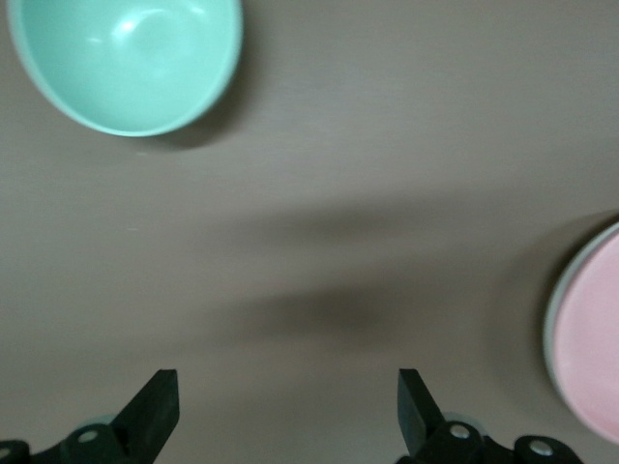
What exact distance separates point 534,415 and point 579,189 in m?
0.197

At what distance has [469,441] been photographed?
99 mm

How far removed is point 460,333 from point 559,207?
4.99 inches

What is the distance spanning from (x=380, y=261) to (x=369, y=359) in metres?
0.087

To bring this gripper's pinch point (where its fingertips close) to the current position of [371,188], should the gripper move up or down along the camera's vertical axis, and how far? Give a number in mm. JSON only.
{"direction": "up", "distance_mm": 100}

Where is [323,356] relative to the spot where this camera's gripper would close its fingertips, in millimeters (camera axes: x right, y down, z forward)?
(20, 41, 157)

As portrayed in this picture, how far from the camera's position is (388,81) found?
0.277 metres

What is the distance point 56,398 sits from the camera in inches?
13.29

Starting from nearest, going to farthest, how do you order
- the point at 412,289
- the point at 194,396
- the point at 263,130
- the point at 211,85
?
the point at 211,85, the point at 263,130, the point at 412,289, the point at 194,396

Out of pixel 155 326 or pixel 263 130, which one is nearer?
pixel 263 130

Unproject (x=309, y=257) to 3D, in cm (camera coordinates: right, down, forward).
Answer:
(-0.2, 1.7, 30.5)

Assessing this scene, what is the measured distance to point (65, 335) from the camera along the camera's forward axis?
1.067 ft

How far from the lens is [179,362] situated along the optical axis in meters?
0.327

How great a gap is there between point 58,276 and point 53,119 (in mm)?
129

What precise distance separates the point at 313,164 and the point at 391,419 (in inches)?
9.14

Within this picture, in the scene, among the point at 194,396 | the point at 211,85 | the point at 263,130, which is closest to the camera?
the point at 211,85

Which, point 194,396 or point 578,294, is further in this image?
point 194,396

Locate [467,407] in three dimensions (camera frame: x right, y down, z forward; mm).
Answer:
(136, 150, 327)

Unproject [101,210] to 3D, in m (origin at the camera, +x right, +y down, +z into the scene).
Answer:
(-0.172, -0.021, 0.303)

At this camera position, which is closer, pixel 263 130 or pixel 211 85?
pixel 211 85

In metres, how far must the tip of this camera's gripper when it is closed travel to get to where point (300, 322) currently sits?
0.152

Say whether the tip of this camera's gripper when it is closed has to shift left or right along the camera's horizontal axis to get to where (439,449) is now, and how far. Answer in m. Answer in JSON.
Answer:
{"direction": "right", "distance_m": 0.043}

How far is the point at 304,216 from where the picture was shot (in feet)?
0.981

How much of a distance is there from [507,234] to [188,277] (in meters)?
0.261

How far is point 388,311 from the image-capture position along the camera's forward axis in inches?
12.29

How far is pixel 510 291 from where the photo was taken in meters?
0.305

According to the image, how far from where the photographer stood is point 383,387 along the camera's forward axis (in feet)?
1.067
